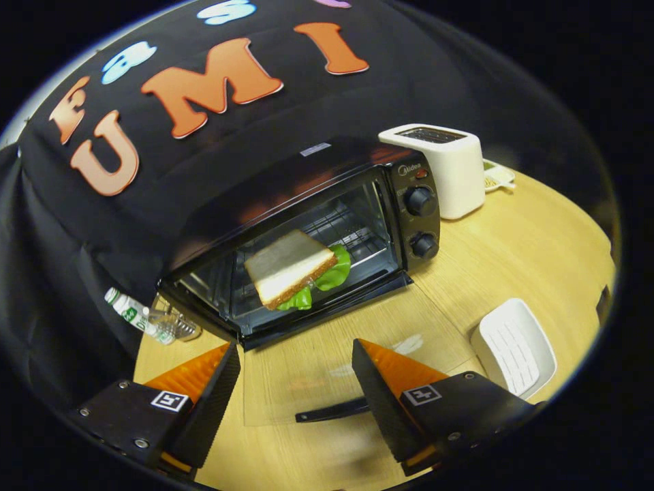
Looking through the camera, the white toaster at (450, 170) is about 11.5 in away.
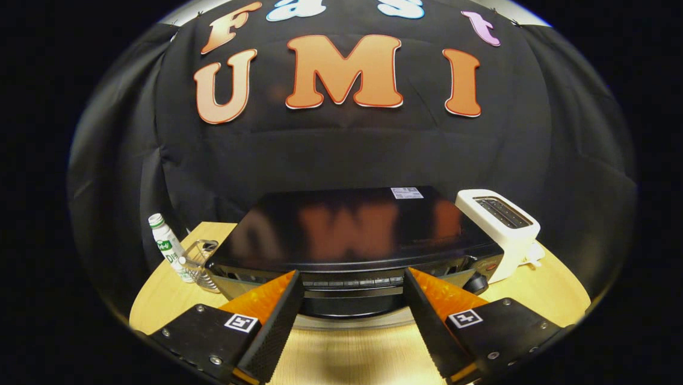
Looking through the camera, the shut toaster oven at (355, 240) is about 7.7 in away.
